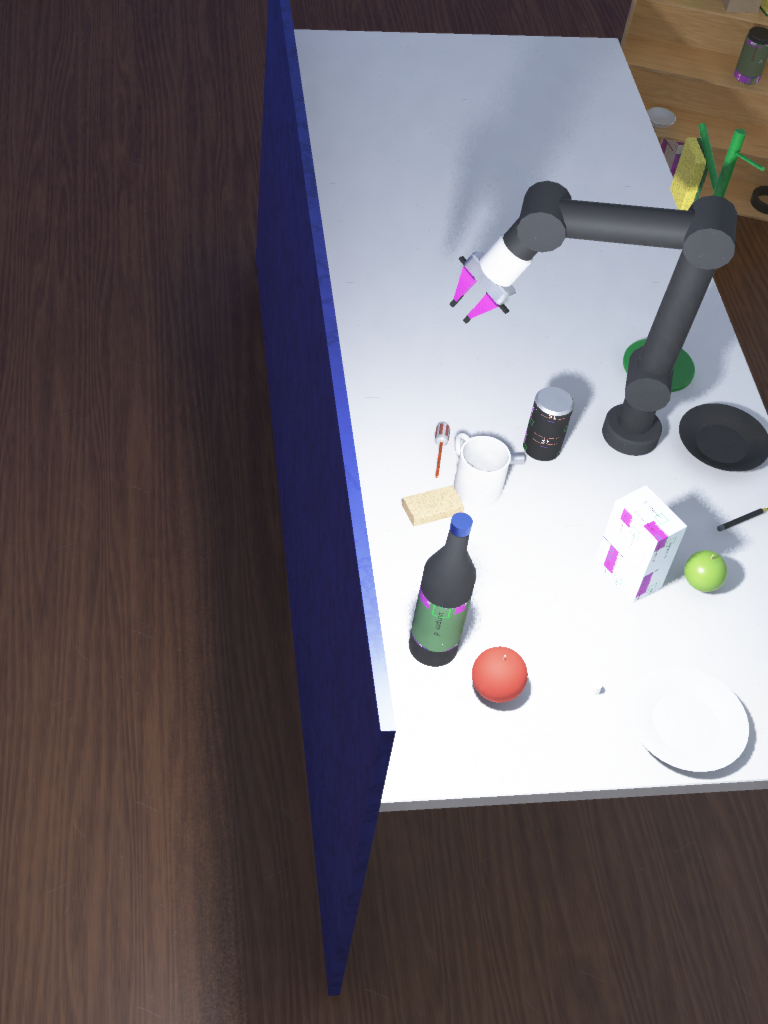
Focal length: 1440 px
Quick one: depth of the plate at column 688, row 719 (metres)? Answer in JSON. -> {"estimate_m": 2.15}
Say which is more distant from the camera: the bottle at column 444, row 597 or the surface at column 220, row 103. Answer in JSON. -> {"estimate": "surface at column 220, row 103"}
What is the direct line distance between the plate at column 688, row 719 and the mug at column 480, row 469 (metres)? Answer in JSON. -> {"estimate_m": 0.56}
